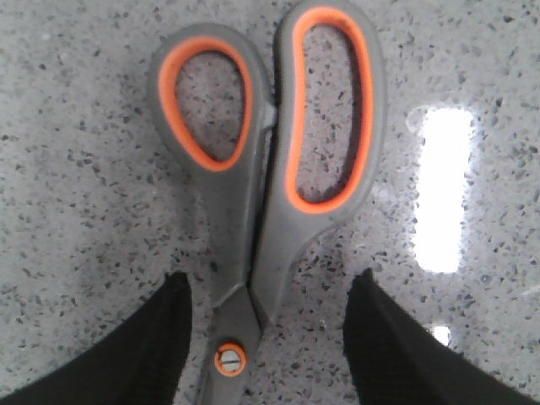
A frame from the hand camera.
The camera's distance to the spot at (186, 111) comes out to 14.2 cm.
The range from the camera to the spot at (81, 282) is 14.8 cm.
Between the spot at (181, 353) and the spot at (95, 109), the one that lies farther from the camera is the spot at (95, 109).
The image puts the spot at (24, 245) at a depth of 15.0 cm.
